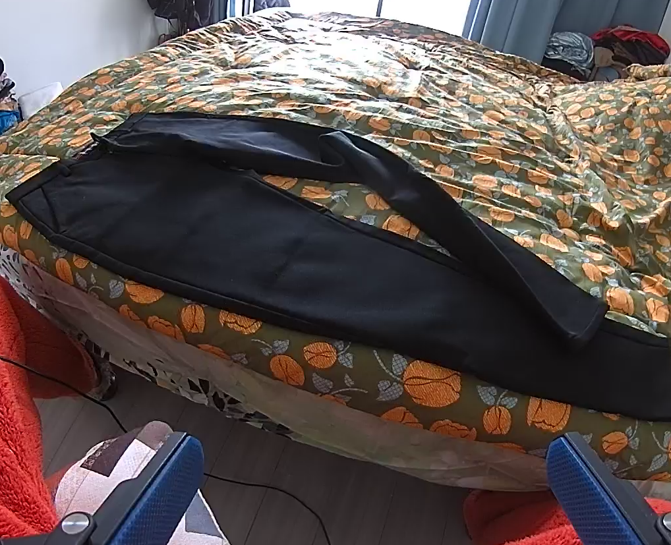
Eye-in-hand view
In this image, is the point at 212,214 over 100 centimeters away from the camera?

no

In this picture, how far from the camera is the point at 519,433? Reply in plain English.

It's about 33.9 centimeters away.

Quick one: depth of the point at 172,339? Reply in plain English.

I'd estimate 45.2 centimeters.

Looking at this photo, is the point at 592,39 or the point at 265,249 farther from where the picture was taken? Reply in plain English.

The point at 592,39.

How far is the point at 265,249 located from the point at 519,433? Reply in plain English.

The distance is about 33.0 centimeters.

I'd like the distance from the camera to the point at 534,363. Reply in plain English.

I'd estimate 35.7 centimeters.

60 centimeters: is the point at 555,354 farther than that from the camera?

no

Could you tell me how far apart the point at 555,354 and the point at 592,39 really are? Reply in plain English.

257.4 centimeters

